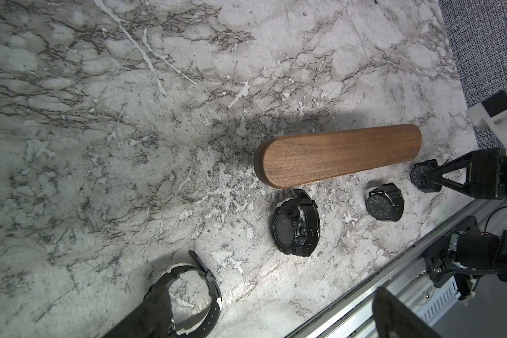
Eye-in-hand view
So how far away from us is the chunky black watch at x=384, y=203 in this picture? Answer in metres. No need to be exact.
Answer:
It's 0.32 m away.
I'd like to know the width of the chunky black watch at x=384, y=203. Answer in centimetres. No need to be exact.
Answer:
Approximately 6 cm.
